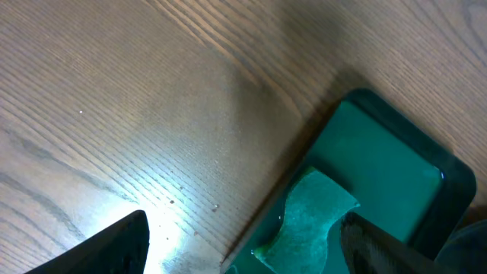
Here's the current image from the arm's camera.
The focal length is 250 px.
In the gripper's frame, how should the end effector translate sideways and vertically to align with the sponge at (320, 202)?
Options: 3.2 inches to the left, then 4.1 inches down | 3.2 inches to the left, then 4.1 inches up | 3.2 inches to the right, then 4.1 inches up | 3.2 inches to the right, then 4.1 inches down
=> 3.2 inches to the right, then 4.1 inches down
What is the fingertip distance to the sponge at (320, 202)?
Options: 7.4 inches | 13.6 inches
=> 7.4 inches
